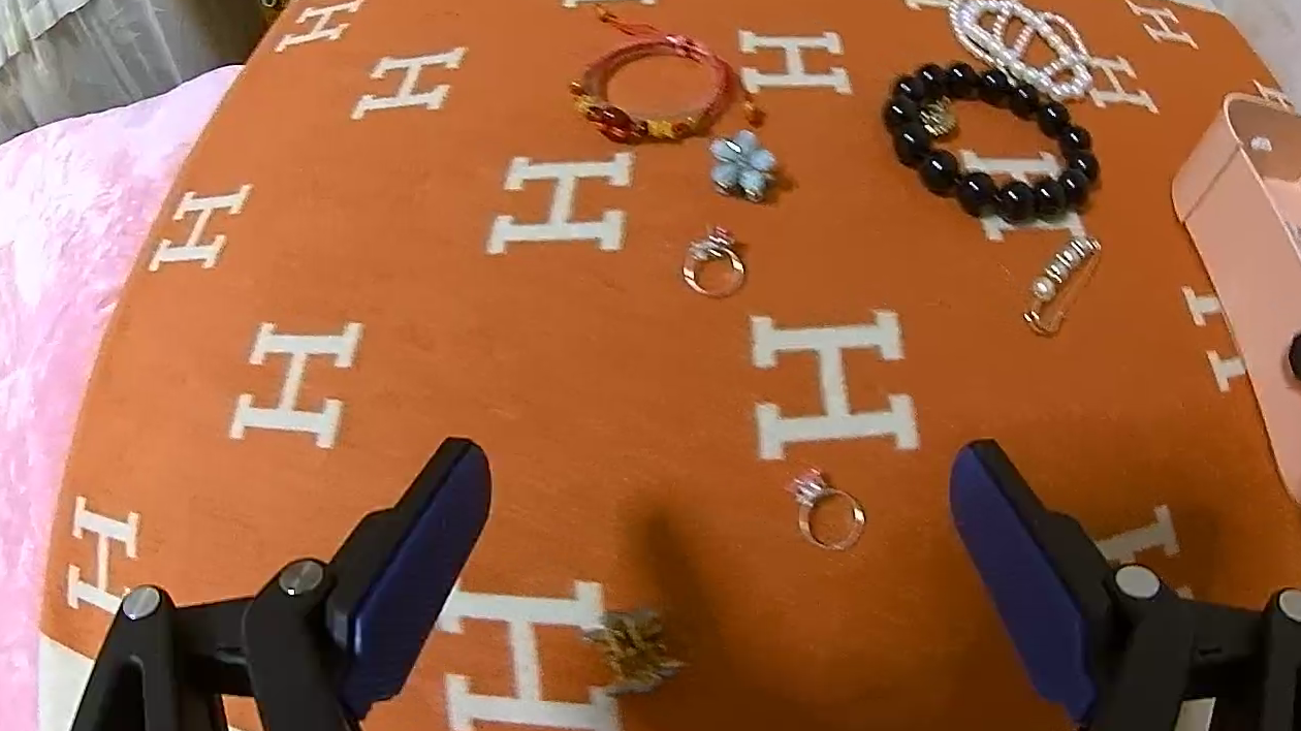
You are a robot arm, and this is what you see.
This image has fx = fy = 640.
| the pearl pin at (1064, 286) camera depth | 20 cm |
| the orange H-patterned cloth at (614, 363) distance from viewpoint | 18 cm |
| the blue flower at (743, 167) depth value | 21 cm |
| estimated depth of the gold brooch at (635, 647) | 13 cm |
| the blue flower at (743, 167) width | 2 cm |
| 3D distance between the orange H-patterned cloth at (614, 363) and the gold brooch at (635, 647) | 8 cm |
